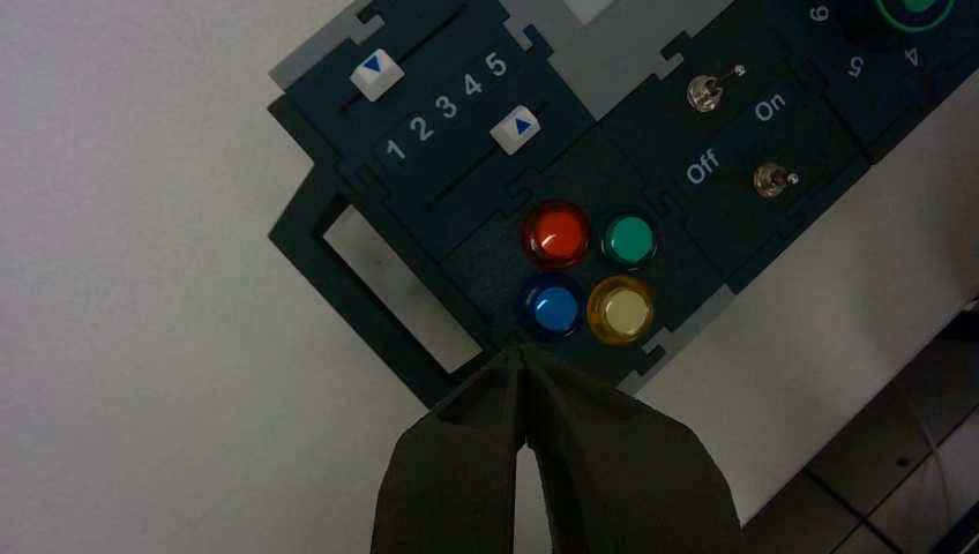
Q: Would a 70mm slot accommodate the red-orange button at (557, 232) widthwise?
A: yes
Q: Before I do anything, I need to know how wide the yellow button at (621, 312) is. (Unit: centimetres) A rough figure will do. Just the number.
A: 3
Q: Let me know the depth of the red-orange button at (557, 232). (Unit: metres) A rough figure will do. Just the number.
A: 0.22
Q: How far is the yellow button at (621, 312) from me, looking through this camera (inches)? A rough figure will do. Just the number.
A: 9
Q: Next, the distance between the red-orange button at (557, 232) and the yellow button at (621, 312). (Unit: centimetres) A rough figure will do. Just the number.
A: 5
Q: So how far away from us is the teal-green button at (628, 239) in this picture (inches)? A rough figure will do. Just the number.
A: 9
